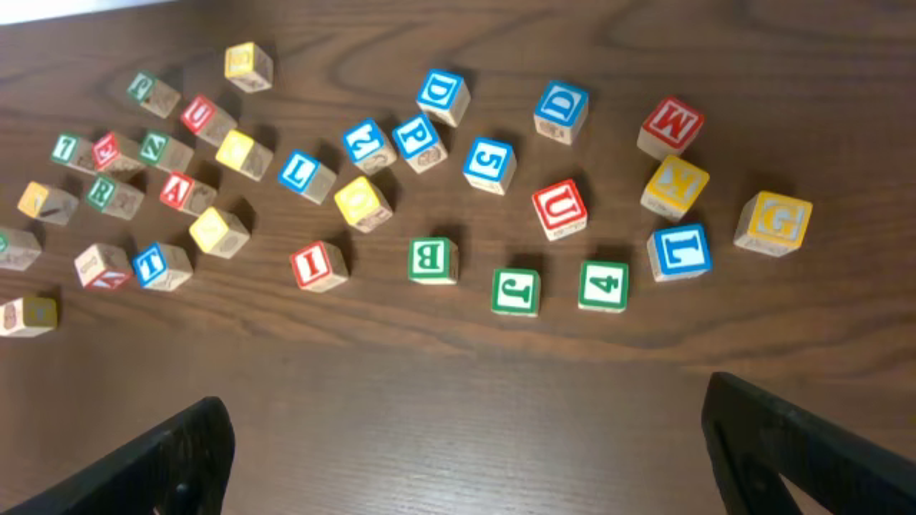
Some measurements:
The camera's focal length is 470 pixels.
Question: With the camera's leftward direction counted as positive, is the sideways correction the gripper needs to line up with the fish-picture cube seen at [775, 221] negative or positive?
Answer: Negative.

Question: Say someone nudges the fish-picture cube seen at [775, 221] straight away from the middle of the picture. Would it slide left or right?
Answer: Right.

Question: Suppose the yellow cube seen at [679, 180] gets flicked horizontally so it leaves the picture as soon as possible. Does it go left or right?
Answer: Right.

